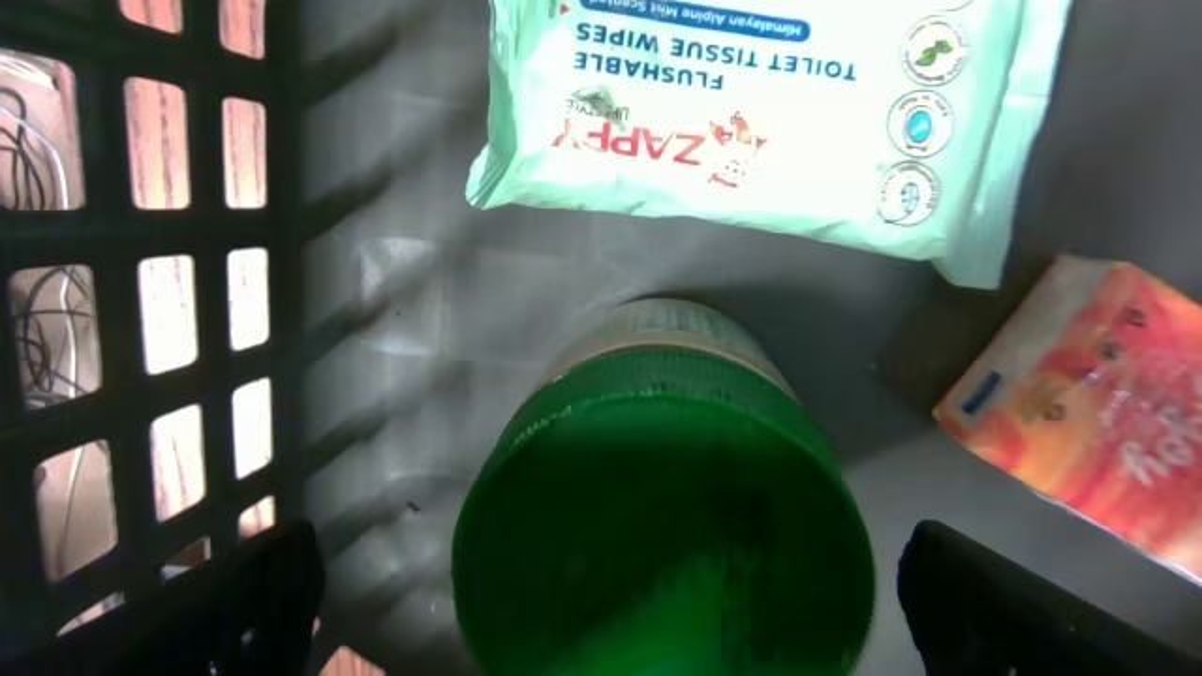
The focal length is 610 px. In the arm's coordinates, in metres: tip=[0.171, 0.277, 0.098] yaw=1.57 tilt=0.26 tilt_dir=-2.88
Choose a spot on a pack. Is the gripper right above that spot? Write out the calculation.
Pack: at (812, 119)
Where the gripper would land: (599, 554)
Error right in the picture ≈ 0.042 m
Error up in the picture ≈ 0.072 m
Picture right, in the arm's axes = (cos(yaw), sin(yaw)) = (cos(1.57), sin(1.57)) = (0.001, 1.000)
Picture up, in the arm's axes = (-sin(yaw), cos(yaw)) = (-1.000, 0.001)
Move = error right × picture right + error up × picture up = 0.042 × (0.001, 1.000) + 0.072 × (-1.000, 0.001) = (-0.072, 0.042) m
Target = tip + move = (0.171, 0.277) + (-0.072, 0.042) = (0.099, 0.319) m
Distance to move = √((-0.072)² + 0.042²) = 0.083 m
Lined up (within 0.02 m)? 0.083 ≥ 0.02, so no
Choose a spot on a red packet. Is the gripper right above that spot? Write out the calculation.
Red packet: at (1071, 406)
Where the gripper would land: (599, 554)
Error right in the picture ≈ 0.103 m
Error up in the picture ≈ 0.010 m
Picture right, in the arm's axes = (cos(yaw), sin(yaw)) = (cos(1.57), sin(1.57)) = (0.001, 1.000)
Picture up, in the arm's axes = (-sin(yaw), cos(yaw)) = (-1.000, 0.001)
Move = error right × picture right + error up × picture up = 0.103 × (0.001, 1.000) + 0.010 × (-1.000, 0.001) = (-0.010, 0.103) m
Target = tip + move = (0.171, 0.277) + (-0.010, 0.103) = (0.161, 0.380) m
Distance to move = √((-0.010)² + 0.103²) = 0.103 m
Lined up (within 0.02 m)? 0.103 ≥ 0.02, so no
